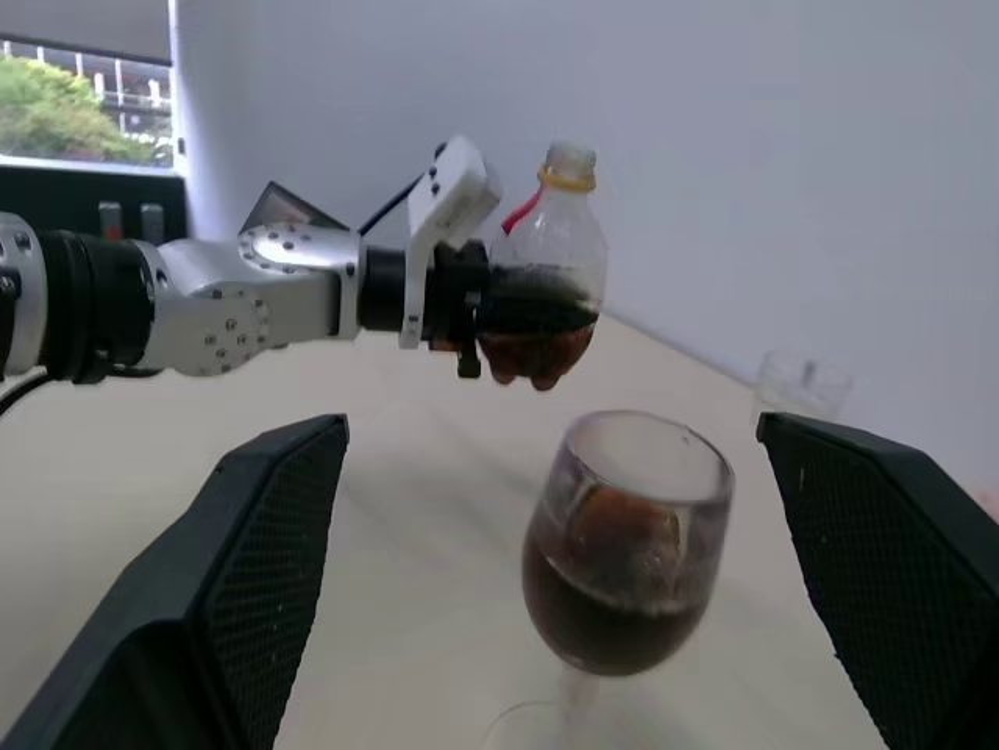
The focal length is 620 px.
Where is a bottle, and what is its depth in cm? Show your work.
Position in the image: (539, 311)
Opposite edges: (491, 253), (604, 276)
Size in the image = sqrt((604 - 491)^2 + (276 - 253)^2) = 115 px
Real size ≈ 6.3 cm
Depth = focal length * real size / size in the image = 620 * 6.3 / 115 = 34.0 cm
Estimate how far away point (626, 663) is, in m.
0.200
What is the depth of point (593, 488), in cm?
18.9
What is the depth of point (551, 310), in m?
0.329
